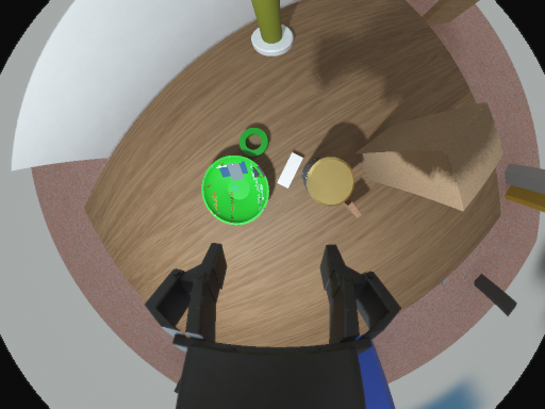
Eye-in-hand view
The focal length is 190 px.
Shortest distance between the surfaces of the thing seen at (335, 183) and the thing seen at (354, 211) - 2.1 centimeters
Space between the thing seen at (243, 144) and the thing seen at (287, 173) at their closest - 4.8 centimeters
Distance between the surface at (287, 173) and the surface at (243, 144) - 10.4 centimeters
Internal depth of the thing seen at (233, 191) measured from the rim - 3.6 centimeters
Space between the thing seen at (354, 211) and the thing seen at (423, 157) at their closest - 6.9 centimeters
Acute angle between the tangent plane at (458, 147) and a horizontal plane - 1 deg
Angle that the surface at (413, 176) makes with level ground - 90 deg
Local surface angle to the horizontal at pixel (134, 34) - 90 deg
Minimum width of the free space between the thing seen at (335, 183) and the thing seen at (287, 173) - 1.0 centimeters
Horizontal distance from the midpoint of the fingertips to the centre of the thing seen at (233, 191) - 9.4 centimeters
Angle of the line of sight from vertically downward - 14 deg
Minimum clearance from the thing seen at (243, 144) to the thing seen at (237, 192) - 1.3 centimeters
